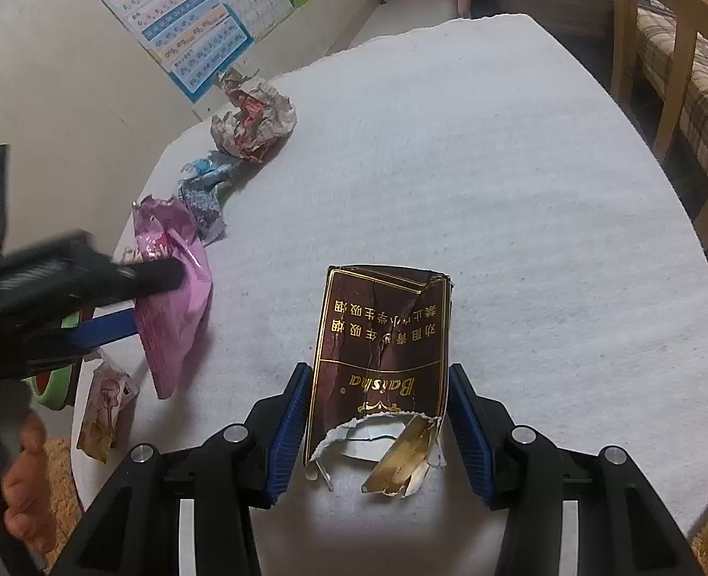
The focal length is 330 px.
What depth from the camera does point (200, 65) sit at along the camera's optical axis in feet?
2.354

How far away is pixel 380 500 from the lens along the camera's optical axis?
115mm

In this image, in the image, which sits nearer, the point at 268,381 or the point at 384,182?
the point at 268,381

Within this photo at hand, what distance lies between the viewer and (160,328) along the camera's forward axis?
15.5 cm

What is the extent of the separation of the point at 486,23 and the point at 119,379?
48.0 centimetres

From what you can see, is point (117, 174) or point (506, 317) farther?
point (117, 174)

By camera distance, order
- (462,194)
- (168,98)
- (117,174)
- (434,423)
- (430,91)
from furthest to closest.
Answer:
(168,98), (117,174), (430,91), (462,194), (434,423)

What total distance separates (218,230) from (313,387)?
0.575 ft

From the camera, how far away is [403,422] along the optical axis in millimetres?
102

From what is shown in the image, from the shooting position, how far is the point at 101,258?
10.7 centimetres

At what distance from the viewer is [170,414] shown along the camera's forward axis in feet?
0.606

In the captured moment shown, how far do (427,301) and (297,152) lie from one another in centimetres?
18.4

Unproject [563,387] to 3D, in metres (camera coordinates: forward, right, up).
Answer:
(0.104, 0.081, -0.039)

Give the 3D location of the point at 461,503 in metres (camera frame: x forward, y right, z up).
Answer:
(0.102, 0.040, -0.084)

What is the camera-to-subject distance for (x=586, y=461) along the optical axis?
2.40 inches

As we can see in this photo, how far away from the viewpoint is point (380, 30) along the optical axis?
4.627 ft

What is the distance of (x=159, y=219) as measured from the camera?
213mm

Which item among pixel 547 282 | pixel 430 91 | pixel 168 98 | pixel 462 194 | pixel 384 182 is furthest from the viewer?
pixel 168 98

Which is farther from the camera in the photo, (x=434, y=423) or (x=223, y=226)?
(x=223, y=226)

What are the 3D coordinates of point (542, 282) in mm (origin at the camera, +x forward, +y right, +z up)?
(126, 82, 3)

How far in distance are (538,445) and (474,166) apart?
151 mm

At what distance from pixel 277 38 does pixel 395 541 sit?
1421mm

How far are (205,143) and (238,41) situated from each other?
2.715ft
